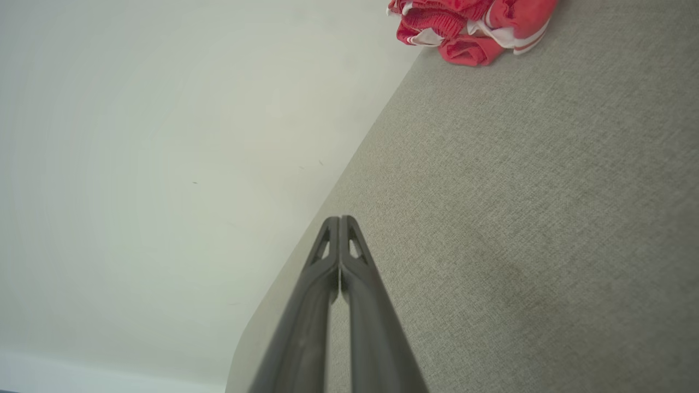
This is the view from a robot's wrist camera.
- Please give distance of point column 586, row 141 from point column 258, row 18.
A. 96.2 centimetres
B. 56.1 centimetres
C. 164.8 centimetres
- B
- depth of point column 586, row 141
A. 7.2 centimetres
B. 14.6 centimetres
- B
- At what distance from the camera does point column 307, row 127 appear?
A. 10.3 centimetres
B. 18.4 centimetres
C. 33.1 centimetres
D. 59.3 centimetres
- D
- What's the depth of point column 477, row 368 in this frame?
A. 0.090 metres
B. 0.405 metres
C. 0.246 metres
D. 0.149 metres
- D
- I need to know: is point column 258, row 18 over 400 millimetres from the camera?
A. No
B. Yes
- B
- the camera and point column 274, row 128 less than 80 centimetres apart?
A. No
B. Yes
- B
